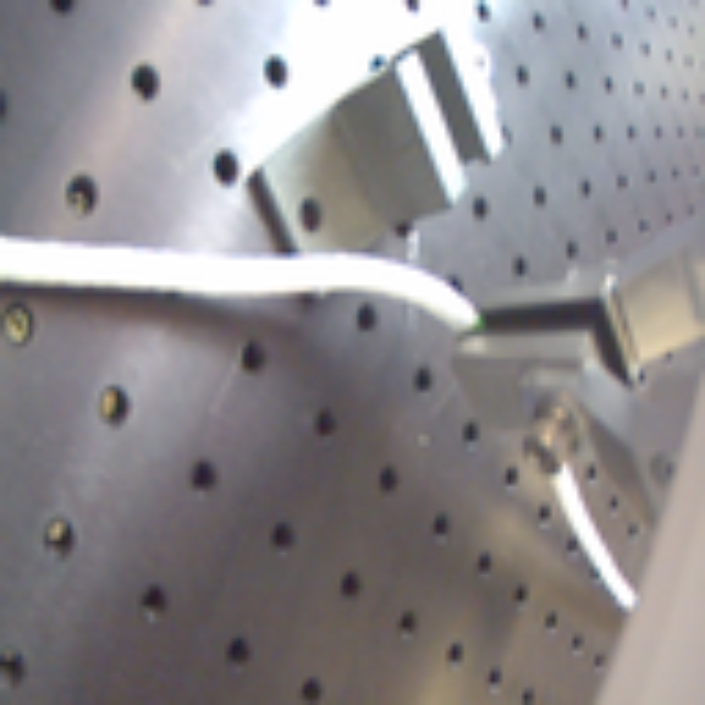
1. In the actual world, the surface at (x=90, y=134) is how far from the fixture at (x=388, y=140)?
The actual distance between the surface at (x=90, y=134) and the fixture at (x=388, y=140) is close to 0.070 m.
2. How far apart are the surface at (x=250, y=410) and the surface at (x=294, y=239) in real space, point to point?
The surface at (x=250, y=410) and the surface at (x=294, y=239) are 0.033 m apart.
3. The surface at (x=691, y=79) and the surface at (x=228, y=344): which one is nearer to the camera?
Between the surface at (x=691, y=79) and the surface at (x=228, y=344), the one more in the foreground is the surface at (x=228, y=344).
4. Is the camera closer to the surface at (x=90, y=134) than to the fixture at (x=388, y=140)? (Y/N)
Y
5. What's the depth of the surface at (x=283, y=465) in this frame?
The surface at (x=283, y=465) has a depth from the camera of 0.141 m.
